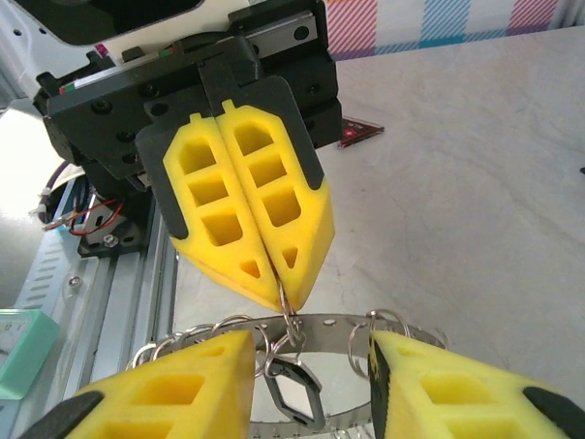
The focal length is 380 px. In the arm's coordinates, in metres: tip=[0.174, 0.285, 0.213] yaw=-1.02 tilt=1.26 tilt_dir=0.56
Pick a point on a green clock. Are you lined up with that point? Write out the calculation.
Green clock: at (29, 332)
Where the gripper would land, going straight down: (314, 388)
Error right in the image ≈ -0.226 m
Error up in the image ≈ 0.100 m
Image right, in the arm's axes = (cos(yaw), sin(yaw)) = (cos(-1.02), sin(-1.02)) = (0.523, -0.852)
Image up, in the arm's axes = (-sin(yaw), cos(yaw)) = (0.852, 0.523)
Move = error right · image right + error up · image up = -0.226 · (0.523, -0.852) + 0.100 · (0.852, 0.523) = (-0.033, 0.245) m
Target = tip + move = (0.174, 0.285) + (-0.033, 0.245) = (0.141, 0.530) m
Distance to move = √((-0.033)² + 0.245²) = 0.247 m
Lined up (within 0.02 m)? 0.247 ≥ 0.02, so no
